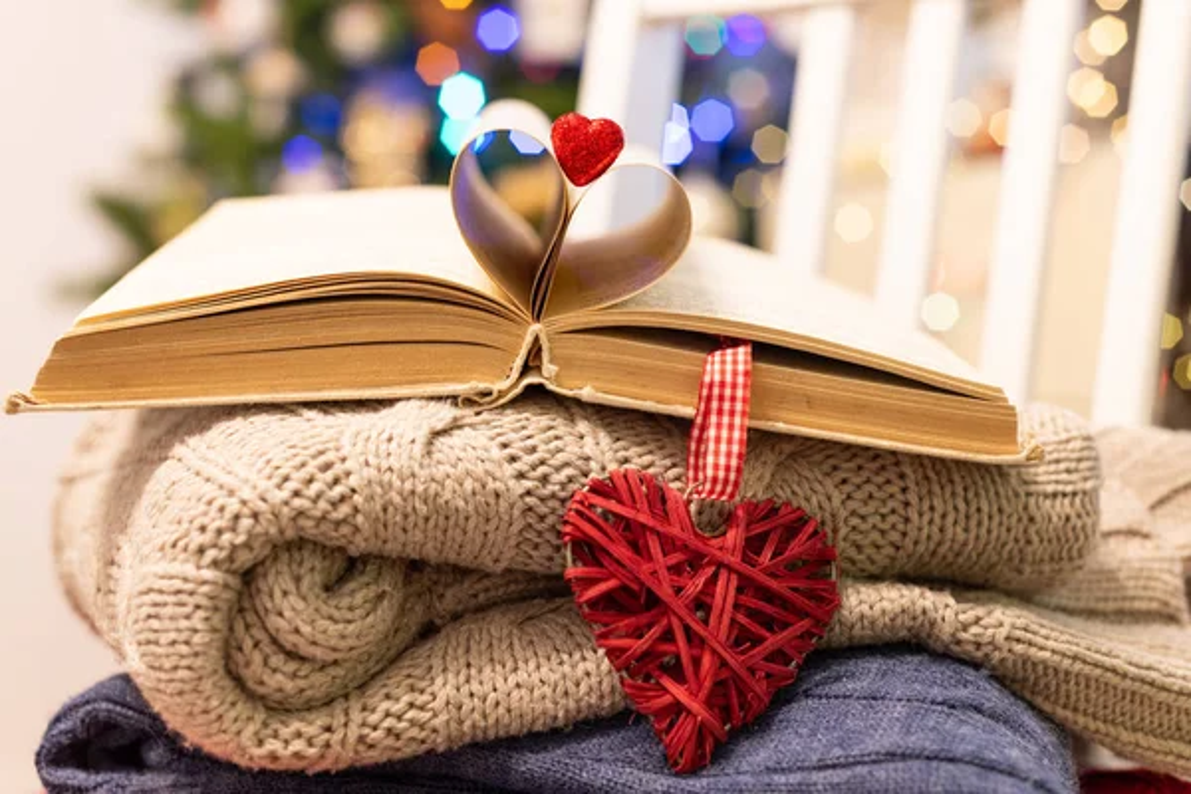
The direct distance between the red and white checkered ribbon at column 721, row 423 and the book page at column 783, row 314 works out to 5 centimetres.
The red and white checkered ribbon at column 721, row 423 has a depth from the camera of 42 centimetres.
